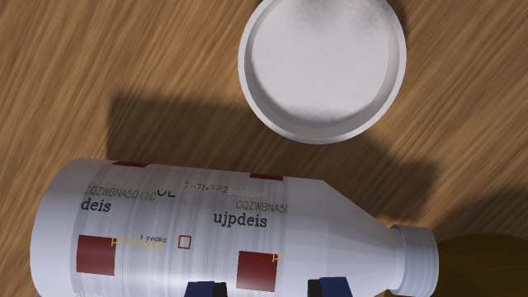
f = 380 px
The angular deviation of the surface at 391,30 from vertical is 10 deg.
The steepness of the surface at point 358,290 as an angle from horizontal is 31 deg.
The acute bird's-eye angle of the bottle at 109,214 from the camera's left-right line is 5 deg.
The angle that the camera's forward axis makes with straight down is 19 deg.
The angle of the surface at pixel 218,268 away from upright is 75 deg.
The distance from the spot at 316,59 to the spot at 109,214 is 11 cm.
